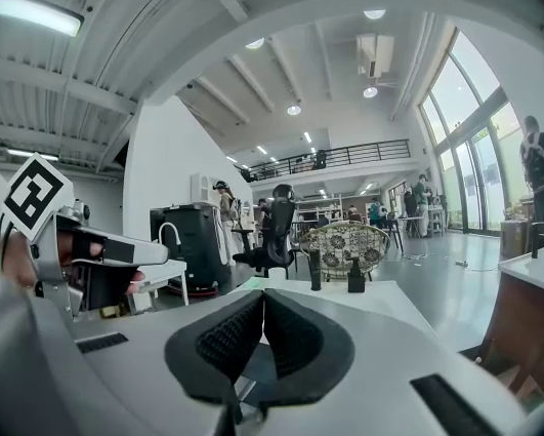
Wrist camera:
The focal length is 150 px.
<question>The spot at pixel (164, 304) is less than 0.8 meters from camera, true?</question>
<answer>No</answer>
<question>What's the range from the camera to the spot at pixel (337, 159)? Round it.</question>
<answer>About 5.4 meters</answer>
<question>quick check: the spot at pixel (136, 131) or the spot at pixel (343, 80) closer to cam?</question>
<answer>The spot at pixel (136, 131)</answer>
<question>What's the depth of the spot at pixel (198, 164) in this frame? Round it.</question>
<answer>About 3.1 meters</answer>
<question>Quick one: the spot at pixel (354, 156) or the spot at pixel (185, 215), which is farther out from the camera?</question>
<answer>The spot at pixel (354, 156)</answer>
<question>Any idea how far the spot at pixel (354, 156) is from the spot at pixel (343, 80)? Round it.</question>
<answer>About 2.8 meters</answer>
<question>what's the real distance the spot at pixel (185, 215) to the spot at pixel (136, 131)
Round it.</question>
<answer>About 1.1 meters</answer>
